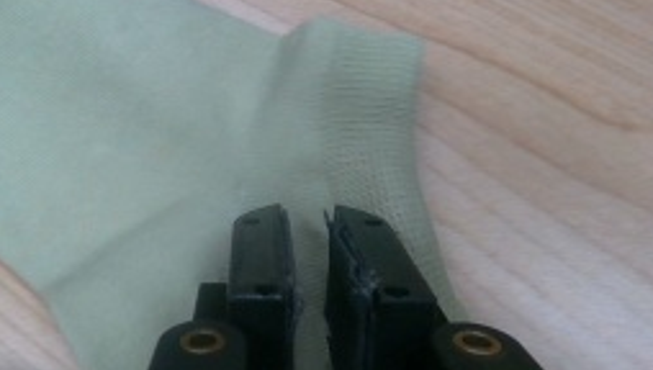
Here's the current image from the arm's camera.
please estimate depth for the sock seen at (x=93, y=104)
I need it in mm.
roughly 107 mm
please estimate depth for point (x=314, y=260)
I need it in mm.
roughly 94 mm
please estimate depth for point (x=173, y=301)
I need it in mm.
roughly 90 mm
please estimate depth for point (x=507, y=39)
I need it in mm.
roughly 139 mm
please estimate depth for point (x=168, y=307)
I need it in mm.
roughly 90 mm
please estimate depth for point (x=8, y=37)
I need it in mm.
roughly 113 mm
